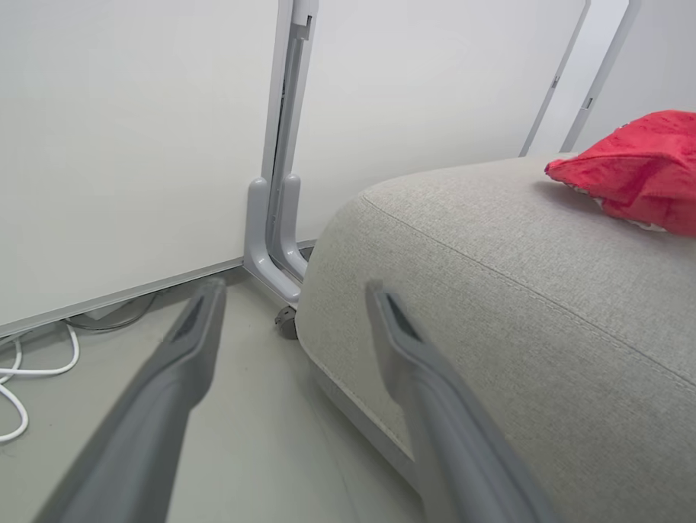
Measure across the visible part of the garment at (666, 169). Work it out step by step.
Actual span ≈ 11.4 cm
Opposite edges: (655, 230), (677, 111)
Span in pixels = √((677 - 655)² + (230 - 111)²) = 121 px
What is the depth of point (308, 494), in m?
0.460
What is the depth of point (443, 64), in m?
0.833
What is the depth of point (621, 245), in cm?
32.1
